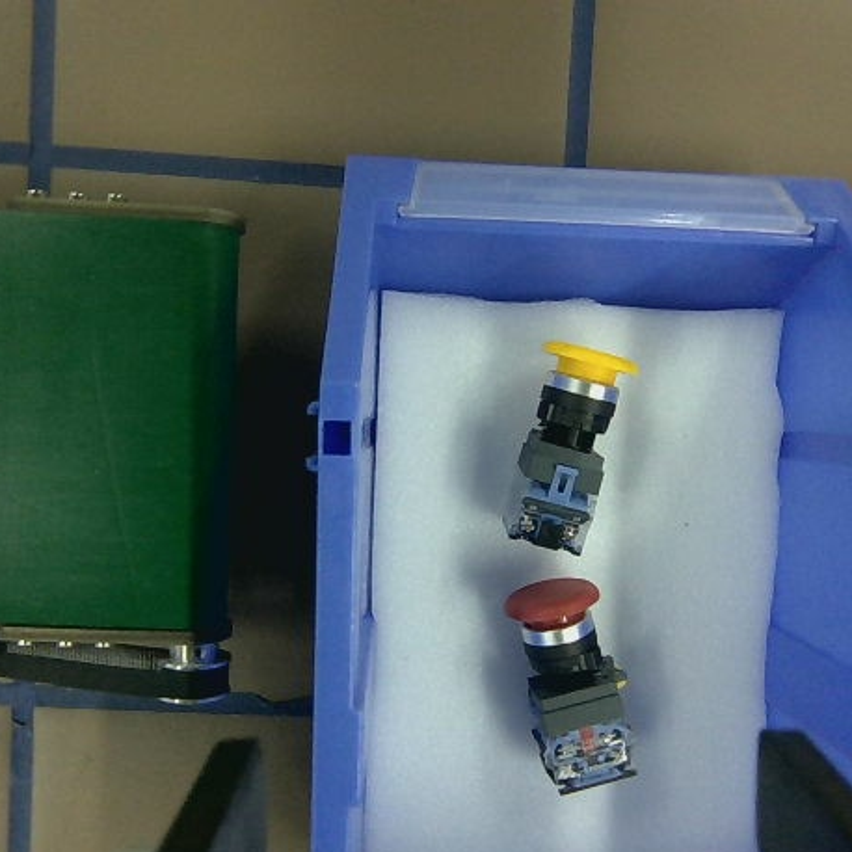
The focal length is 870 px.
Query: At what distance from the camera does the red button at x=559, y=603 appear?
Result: 338 mm
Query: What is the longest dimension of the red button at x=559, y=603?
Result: 37 mm
